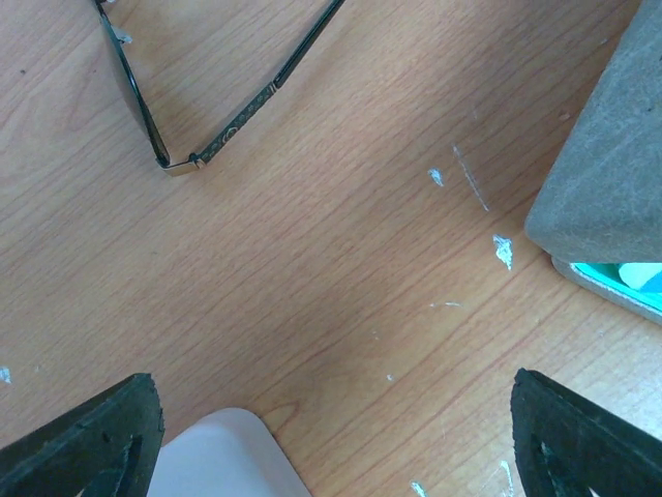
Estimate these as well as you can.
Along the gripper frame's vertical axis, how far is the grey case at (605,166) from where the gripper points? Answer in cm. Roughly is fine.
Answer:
5 up
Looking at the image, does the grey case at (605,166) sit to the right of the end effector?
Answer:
Yes.
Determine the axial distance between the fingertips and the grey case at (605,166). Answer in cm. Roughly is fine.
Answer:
3
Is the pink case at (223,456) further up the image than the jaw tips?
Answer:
No.
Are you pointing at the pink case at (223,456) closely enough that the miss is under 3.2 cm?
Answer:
No.
